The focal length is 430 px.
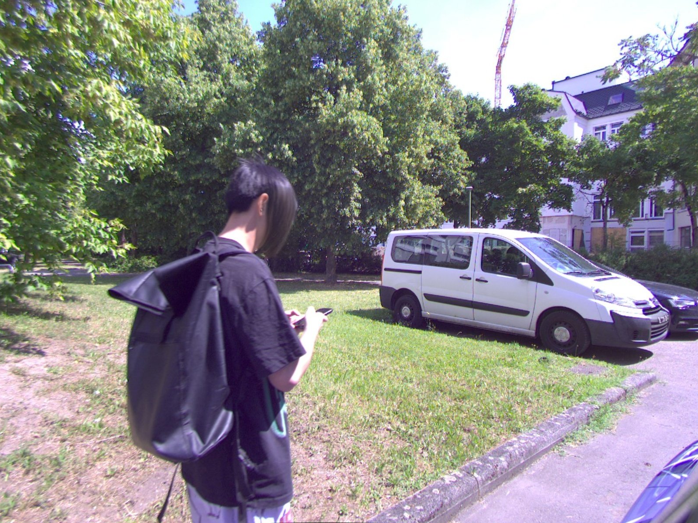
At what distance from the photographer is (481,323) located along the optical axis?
7515 millimetres

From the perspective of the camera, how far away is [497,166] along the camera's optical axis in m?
25.3

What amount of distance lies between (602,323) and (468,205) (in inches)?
741

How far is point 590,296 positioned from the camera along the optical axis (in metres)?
6.22

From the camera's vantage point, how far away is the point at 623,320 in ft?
19.7

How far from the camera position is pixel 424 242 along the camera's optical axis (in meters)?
8.60

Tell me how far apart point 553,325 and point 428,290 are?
2304 mm

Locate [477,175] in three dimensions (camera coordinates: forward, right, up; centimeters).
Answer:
(2425, 711, 458)

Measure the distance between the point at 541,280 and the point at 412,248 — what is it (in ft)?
9.23

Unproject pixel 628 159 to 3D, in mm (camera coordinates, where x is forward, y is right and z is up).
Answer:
(20808, 13014, 4564)

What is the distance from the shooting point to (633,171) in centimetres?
2039

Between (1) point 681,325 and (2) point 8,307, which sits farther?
(1) point 681,325

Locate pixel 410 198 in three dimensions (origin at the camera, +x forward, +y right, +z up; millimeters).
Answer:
(15829, 2214, 2214)

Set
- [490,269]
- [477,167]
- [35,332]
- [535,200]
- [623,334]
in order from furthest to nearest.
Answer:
[477,167] → [535,200] → [490,269] → [623,334] → [35,332]

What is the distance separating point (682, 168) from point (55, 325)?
78.2ft

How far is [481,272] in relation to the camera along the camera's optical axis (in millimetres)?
7485

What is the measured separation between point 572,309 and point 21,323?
686 centimetres

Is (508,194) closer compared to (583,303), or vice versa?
(583,303)

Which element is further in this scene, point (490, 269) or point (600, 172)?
point (600, 172)

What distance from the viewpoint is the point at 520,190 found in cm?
2139

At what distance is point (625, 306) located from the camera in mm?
6065

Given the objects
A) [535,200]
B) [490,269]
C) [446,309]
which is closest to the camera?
[490,269]

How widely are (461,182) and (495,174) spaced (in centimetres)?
264
